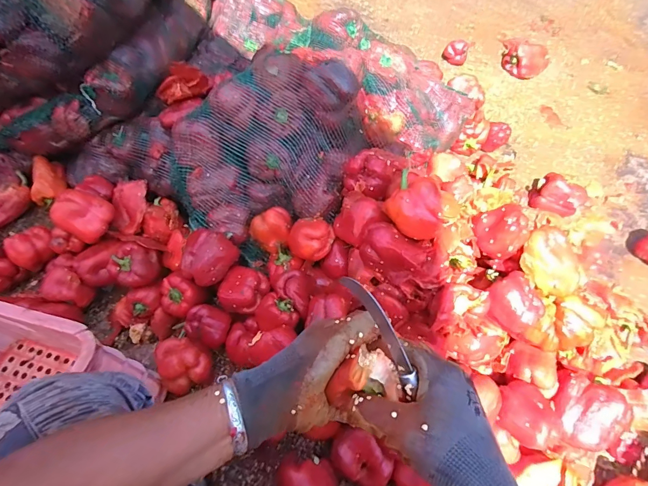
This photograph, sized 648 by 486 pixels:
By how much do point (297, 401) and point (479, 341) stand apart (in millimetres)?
373

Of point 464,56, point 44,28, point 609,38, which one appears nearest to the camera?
point 44,28

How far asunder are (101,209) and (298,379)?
0.643m

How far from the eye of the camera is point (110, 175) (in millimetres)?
823

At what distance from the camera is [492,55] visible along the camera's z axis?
1.292 meters

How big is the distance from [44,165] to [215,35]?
53.8 centimetres

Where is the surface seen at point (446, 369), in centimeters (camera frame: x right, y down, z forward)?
(9.3, 9.6, 28.6)

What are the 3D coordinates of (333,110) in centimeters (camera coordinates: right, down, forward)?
(1.9, -25.1, 71.1)

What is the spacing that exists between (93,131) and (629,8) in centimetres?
194.4

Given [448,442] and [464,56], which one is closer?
[448,442]

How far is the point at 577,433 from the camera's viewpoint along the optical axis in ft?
1.914

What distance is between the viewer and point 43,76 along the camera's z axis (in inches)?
27.78

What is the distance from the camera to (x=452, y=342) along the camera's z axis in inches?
23.06

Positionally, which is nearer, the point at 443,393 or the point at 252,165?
the point at 443,393

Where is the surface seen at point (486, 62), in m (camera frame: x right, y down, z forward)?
(0.550, -0.614, 1.274)

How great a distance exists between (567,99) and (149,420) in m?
1.402

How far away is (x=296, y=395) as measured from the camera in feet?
0.999

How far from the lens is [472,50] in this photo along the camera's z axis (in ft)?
4.276

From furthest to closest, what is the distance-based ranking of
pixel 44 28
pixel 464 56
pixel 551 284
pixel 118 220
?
pixel 464 56
pixel 118 220
pixel 44 28
pixel 551 284

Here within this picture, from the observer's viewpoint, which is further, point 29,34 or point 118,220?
point 118,220

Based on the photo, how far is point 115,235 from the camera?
2.576 feet

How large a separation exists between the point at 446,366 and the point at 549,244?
414mm

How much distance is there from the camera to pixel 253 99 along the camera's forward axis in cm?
73.5
